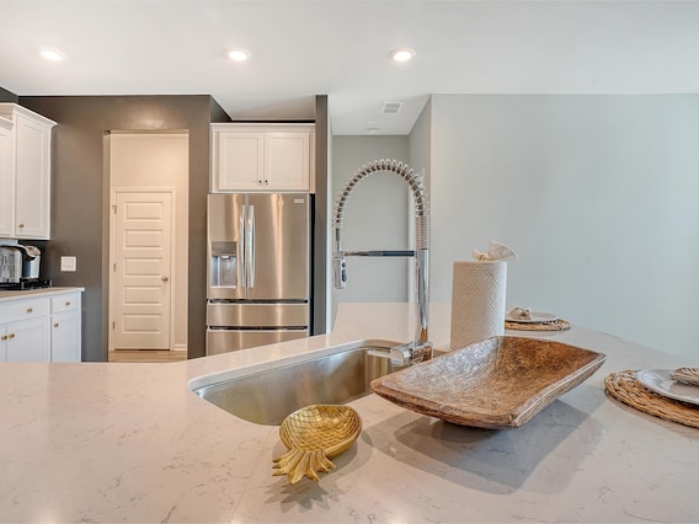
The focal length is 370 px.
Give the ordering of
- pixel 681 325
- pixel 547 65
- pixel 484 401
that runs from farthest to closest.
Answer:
pixel 681 325
pixel 547 65
pixel 484 401

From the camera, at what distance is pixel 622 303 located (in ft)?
10.4

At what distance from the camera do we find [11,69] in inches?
109

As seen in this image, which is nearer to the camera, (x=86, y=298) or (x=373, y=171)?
(x=373, y=171)

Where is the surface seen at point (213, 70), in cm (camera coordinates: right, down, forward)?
(-102, -144, 280)

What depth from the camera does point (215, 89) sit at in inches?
123

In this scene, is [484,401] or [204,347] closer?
[484,401]

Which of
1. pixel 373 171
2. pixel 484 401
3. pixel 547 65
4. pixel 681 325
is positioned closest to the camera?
pixel 484 401

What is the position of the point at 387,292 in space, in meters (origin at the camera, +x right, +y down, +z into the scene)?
(0.46, 0.37, 4.45)

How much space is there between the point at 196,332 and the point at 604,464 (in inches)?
128

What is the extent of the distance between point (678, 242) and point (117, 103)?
16.7 feet

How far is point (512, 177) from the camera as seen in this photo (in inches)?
126

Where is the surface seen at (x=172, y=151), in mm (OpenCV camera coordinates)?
(-2091, -1308, 4416)

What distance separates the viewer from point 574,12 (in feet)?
6.76

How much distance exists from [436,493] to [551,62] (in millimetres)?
3088

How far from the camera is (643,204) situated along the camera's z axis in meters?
3.14

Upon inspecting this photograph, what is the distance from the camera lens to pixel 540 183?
318 centimetres

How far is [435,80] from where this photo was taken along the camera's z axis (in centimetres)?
293

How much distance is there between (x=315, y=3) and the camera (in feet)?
6.63

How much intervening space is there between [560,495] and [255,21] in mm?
2580

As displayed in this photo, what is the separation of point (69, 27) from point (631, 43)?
3563 mm

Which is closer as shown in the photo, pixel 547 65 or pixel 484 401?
pixel 484 401

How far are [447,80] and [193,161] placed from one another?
227cm
